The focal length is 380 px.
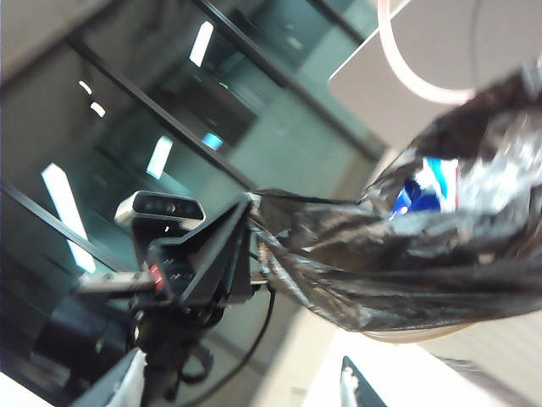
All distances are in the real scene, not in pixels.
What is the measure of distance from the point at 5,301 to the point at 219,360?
143.2cm

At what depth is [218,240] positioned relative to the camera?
0.274 meters

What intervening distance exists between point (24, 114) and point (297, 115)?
210.9cm

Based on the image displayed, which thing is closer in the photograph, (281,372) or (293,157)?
(281,372)

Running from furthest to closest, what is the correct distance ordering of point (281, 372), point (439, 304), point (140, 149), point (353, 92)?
point (140, 149) → point (281, 372) → point (353, 92) → point (439, 304)

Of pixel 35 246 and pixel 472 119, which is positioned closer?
pixel 472 119

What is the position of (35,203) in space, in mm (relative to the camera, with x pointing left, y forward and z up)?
(1624, 2610, -5)

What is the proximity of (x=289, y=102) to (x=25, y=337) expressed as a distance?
2.657 meters

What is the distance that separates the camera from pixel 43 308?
2.524 meters

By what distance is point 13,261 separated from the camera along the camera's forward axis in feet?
8.374

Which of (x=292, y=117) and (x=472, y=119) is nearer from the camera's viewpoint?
(x=472, y=119)

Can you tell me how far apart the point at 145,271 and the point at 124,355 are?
7.9 cm

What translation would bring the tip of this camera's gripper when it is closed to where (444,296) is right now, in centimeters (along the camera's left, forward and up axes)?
(-9.0, 9.1, -0.8)

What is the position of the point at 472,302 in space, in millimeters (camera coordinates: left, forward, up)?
(-92, 181, -47)

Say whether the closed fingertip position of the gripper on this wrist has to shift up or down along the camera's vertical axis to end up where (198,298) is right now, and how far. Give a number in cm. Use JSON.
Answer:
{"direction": "down", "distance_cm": 3.0}

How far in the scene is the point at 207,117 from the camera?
3164 mm

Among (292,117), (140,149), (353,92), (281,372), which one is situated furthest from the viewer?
(292,117)

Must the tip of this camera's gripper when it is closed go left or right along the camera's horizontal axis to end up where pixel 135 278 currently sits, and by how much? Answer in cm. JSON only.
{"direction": "left", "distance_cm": 8.9}

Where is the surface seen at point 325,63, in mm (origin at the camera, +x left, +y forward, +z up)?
(-481, 3742, 1347)

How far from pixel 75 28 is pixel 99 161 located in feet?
3.146

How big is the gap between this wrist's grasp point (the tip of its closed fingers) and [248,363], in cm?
284.4

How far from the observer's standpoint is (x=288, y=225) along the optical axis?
0.870 feet

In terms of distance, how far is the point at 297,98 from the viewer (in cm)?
351.8

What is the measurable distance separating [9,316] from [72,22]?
2.017m

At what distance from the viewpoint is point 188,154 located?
3.038 meters

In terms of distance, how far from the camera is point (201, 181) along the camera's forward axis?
118.18 inches

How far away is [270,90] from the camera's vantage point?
344.9 centimetres
